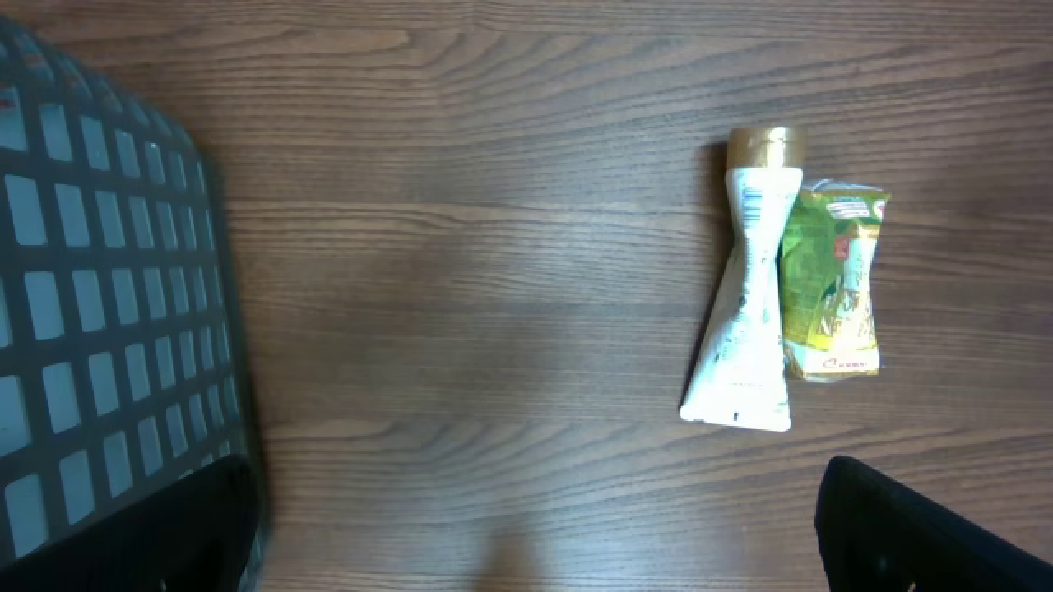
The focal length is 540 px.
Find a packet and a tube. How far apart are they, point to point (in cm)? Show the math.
Packet: at (839, 208), depth: about 33.5 cm
Tube: at (736, 388), depth: about 37.6 cm
Gap across the image: about 13.1 cm
Depth gap = 37.6 - 33.5 = 4.1 cm
Distance = sqrt(gap across the image^2 + depth gap^2) = sqrt(13.1^2 + 4.1^2) = 13.7 cm
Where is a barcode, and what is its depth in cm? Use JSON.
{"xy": [751, 194], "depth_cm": 33.9}
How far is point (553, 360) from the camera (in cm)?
40.0
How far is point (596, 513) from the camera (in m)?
0.409
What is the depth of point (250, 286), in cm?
39.5
